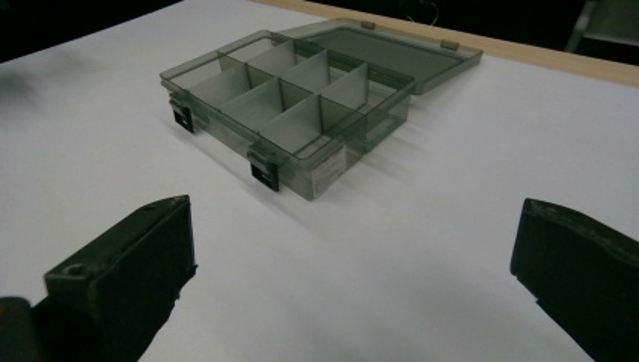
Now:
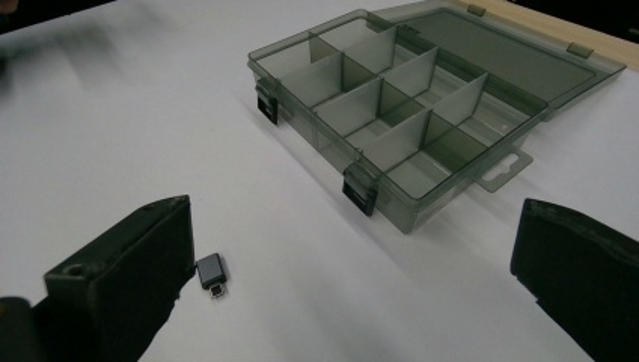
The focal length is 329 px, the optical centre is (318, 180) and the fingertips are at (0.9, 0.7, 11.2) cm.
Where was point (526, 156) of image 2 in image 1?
[398, 119]
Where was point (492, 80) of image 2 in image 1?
[372, 69]
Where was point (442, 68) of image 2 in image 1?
[336, 68]
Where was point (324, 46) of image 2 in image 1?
[231, 61]
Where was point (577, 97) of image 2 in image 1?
[443, 74]
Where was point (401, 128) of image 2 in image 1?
[294, 111]
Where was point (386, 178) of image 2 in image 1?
[280, 150]
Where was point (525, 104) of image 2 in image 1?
[398, 83]
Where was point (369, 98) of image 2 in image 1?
[272, 97]
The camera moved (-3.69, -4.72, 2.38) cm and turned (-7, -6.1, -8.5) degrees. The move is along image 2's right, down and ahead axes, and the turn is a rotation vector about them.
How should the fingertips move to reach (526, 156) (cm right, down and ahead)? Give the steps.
Same point in image 1: (398, 119)
Lens distortion: small
With the camera's turn undone = (398, 119) rotated by (7, 6.1, 8.5) degrees = (451, 90)
Shift in x = 451 - 526 = -75 px
Pixels from centre = 451 - 318 = 133 px
Depth = (focal length · move right - pixels from centre · move ahead) / shift = (329 · (-3.69) - 133 · 2.38) / (-75) = (-1214.01 - 316.54) / (-75) = -1530.55 / (-75) = 20.4 cm
Right of the camera = (x - centre x) · depth / focal length = (526 - 318) · 20.4 / 329 = 12.9 cm
Down from the camera = (y - centre y) · depth / focal length = (156 - 180) · 20.4 / 329 = -1.5 cm
Offset = (right, down, depth) - fingertips = (12.9, -1.5, 20.4) - (0.9, 0.7, 11.2) = (12.0, -2.2, 9.2) cm
Is that point where the fingertips would close? no
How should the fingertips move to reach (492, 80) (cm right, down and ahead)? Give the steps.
Same point in image 1: (372, 69)
Lens distortion: small
With the camera's turn undone = (372, 69) rotated by (7, 6.1, 8.5) degrees = (433, 31)
Shift in x = 433 - 492 = -59 px
Pixels from centre = 433 - 318 = 115 px
Depth = (focal length · move right - pixels from centre · move ahead) / shift = (329 · (-3.69) - 115 · 2.38) / (-59) = (-1214.01 - 273.7) / (-59) = -1487.71 / (-59) = 25.2 cm
Right of the camera = (x - centre x) · depth / focal length = (492 - 318) · 25.2 / 329 = 13.3 cm
Down from the camera = (y - centre y) · depth / focal length = (80 - 180) · 25.2 / 329 = -7.7 cm
Offset = (right, down, depth) - fingertips = (13.3, -7.7, 25.2) - (0.9, 0.7, 11.2) = (12.4, -8.4, 14.0) cm
Is that point where the fingertips would close? no
